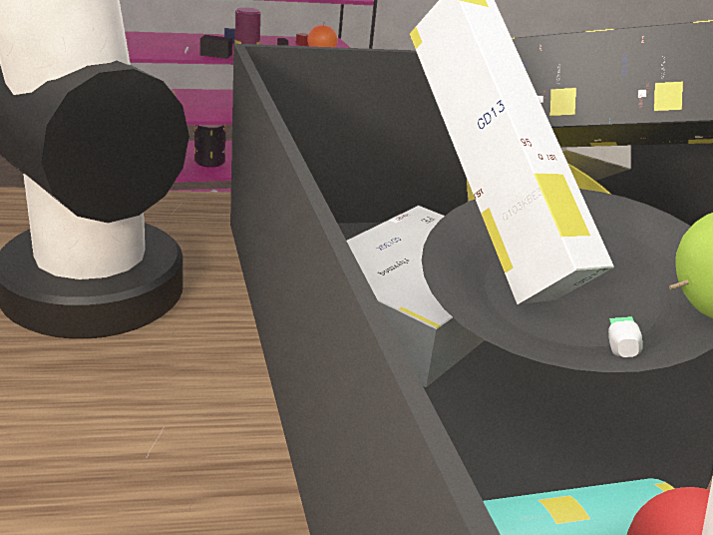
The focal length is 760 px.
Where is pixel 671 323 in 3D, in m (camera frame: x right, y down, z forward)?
(0.186, 0.033, 0.448)

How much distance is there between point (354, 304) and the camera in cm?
30.2

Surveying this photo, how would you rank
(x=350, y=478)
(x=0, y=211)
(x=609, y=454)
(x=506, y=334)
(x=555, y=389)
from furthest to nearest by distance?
(x=0, y=211), (x=555, y=389), (x=609, y=454), (x=506, y=334), (x=350, y=478)

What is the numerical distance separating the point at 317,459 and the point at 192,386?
15.5 cm

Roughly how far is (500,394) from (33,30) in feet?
1.244

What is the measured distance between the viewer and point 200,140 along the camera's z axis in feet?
7.074

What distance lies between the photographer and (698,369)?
22.75 inches

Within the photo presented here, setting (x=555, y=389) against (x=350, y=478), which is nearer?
(x=350, y=478)

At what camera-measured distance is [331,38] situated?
2100 mm

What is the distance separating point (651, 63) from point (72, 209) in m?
0.399

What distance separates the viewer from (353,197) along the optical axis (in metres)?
0.730

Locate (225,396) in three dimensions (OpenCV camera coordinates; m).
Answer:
(-0.086, 0.085, 0.501)

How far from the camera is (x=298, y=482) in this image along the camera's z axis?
1.424 ft

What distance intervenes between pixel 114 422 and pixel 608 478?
1.003ft

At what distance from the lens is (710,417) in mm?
527

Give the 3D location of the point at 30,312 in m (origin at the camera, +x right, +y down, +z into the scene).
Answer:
(-0.227, 0.032, 0.529)

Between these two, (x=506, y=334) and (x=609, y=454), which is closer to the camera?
(x=506, y=334)

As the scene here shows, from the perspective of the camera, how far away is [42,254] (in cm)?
54.4

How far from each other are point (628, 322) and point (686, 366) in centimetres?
19.6

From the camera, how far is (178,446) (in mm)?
456

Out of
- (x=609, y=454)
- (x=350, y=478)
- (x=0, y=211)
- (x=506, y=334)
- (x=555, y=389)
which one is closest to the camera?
(x=350, y=478)

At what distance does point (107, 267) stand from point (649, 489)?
15.11 inches
